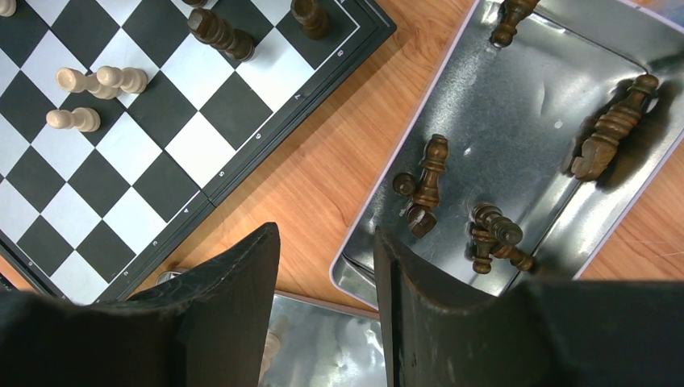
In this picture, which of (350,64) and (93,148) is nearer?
(350,64)

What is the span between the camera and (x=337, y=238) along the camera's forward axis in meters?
0.24

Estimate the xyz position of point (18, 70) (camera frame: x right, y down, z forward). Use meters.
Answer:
(-0.215, -0.081, 0.231)

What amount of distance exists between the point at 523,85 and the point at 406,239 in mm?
119

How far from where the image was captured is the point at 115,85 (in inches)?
7.90

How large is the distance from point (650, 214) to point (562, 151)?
0.224ft

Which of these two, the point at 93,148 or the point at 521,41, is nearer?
the point at 521,41

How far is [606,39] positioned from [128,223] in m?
0.32

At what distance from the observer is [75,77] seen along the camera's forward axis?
19.4 cm

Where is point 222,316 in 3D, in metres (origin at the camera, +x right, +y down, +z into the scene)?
(-0.026, 0.028, 0.076)

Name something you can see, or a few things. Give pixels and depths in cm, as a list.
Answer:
- shiny rectangular metal tray (516, 105): 21.0 cm

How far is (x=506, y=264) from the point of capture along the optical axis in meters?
0.23

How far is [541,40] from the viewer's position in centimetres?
20.2

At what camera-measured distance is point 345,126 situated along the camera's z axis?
0.752ft

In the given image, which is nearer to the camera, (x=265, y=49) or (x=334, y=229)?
(x=265, y=49)

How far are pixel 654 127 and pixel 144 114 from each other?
0.30 metres

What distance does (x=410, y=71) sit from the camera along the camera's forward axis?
0.713ft

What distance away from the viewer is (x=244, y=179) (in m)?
0.22
